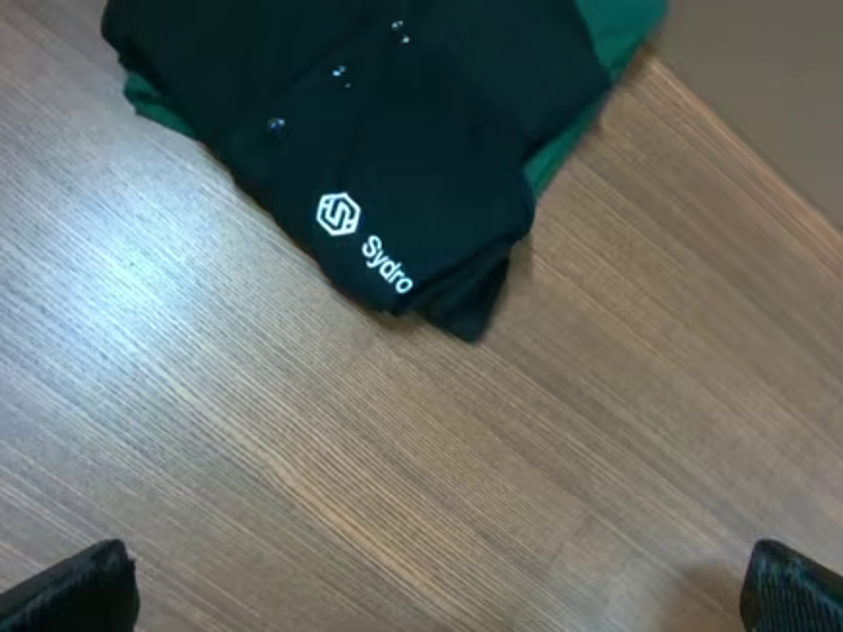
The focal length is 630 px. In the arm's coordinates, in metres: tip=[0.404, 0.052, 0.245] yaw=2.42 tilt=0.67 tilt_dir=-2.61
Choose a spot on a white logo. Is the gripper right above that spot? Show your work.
White logo: pixel (338, 214)
Going straight down, the gripper lands at: (328, 494)
Error right in the picture ≈ -0.004 m
Error up in the picture ≈ 0.144 m
Picture right, in the arm's axes = (cos(yaw), sin(yaw)) = (cos(2.42), sin(2.42)) = (-0.751, 0.661)
Picture up, in the arm's axes = (-sin(yaw), cos(yaw)) = (-0.661, -0.751)
Move = error right · picture right + error up · picture up = -0.004 · (-0.751, 0.661) + 0.144 · (-0.661, -0.751) = (-0.092, -0.111) m
Goal = tip + move = (0.404, 0.052) + (-0.092, -0.111) = (0.312, -0.059) m
Distance to move = √((-0.092)² + (-0.111)²) = 0.144 m
Lined up (within 0.02 m)? 0.144 ≥ 0.02, so no
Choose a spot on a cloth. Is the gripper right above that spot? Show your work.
Cloth: pixel (376, 113)
Going straight down, the gripper lands at: (328, 494)
Error right in the picture ≈ 0.013 m
Error up in the picture ≈ 0.198 m
Picture right, in the arm's axes = (cos(yaw), sin(yaw)) = (cos(2.42), sin(2.42)) = (-0.751, 0.661)
Picture up, in the arm's axes = (-sin(yaw), cos(yaw)) = (-0.661, -0.751)
Move = error right · picture right + error up · picture up = 0.013 · (-0.751, 0.661) + 0.198 · (-0.661, -0.751) = (-0.141, -0.140) m
Goal = tip + move = (0.404, 0.052) + (-0.141, -0.140) = (0.263, -0.088) m
Distance to move = √((-0.141)² + (-0.140)²) = 0.199 m
Lined up (within 0.02 m)? 0.199 ≥ 0.02, so no
